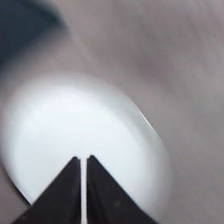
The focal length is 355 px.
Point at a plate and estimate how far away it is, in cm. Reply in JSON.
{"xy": [86, 136], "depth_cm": 45.1}
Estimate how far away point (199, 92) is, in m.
0.535
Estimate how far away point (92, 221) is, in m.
0.107
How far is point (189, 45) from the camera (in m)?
0.604
